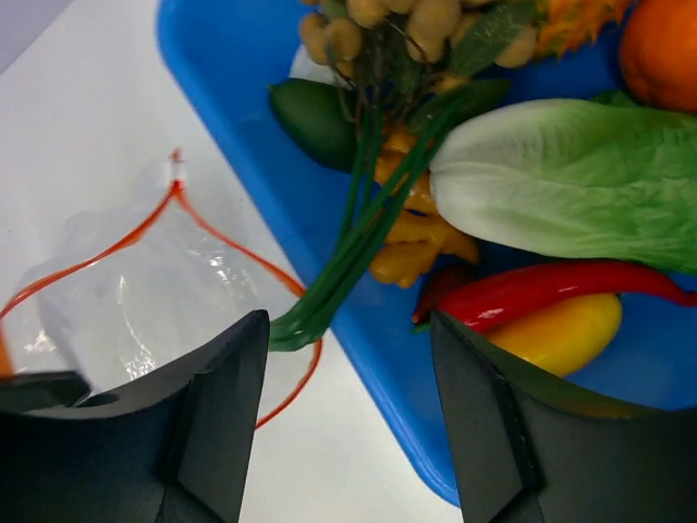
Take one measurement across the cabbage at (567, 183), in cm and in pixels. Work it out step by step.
Actual size ≈ 9.1 cm
Edge pixels: (558, 257), (578, 100)
Apparent size = sqrt((578 - 558)^2 + (257 - 100)^2) = 158 px
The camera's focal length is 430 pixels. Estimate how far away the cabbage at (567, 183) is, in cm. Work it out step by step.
Depth = focal length * actual size / apparent size = 430 * 9.1 / 158 = 24.8 cm
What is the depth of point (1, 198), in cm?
56.6
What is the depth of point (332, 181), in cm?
34.2
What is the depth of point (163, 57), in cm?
28.9
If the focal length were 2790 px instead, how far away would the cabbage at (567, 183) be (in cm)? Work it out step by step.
Depth = focal length * actual size / apparent size = 2790 * 9.1 / 158 = 160.7 cm
